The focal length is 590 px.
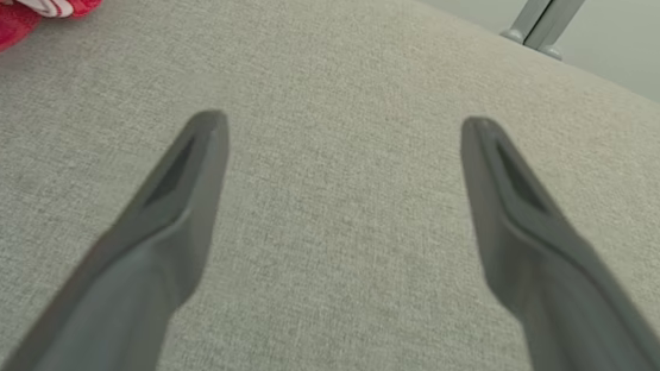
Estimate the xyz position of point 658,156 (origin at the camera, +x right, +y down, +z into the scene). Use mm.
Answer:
(243, -21, 433)

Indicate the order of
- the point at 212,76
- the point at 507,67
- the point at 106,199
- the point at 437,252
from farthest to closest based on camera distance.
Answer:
the point at 507,67 → the point at 212,76 → the point at 437,252 → the point at 106,199

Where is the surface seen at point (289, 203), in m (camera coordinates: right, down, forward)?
(-0.018, 0.008, 0.267)

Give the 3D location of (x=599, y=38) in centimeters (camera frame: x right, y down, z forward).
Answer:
(41.0, -22.2, 86.7)

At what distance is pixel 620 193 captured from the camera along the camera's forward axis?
371 mm

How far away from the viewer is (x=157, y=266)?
81mm

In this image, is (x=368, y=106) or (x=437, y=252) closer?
(x=437, y=252)

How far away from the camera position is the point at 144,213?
0.280 feet

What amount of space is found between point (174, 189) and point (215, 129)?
0.016 meters

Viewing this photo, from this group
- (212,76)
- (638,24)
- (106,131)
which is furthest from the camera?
(638,24)

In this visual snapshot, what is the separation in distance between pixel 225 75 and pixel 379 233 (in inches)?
4.64

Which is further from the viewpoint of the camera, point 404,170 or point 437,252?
point 404,170

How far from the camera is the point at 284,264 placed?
247 mm

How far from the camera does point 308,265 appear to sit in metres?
0.250

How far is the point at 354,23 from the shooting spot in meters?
0.407

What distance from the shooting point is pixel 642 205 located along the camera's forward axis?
1.215 ft

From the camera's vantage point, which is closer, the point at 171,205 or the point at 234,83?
the point at 171,205

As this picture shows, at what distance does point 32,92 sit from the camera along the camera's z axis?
25.7 centimetres

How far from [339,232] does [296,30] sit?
6.28 inches

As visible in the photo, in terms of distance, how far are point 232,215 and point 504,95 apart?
0.237 m

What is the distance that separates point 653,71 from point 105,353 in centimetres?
100.1

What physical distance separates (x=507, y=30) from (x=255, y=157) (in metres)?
0.710

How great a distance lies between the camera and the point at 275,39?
35.1 cm
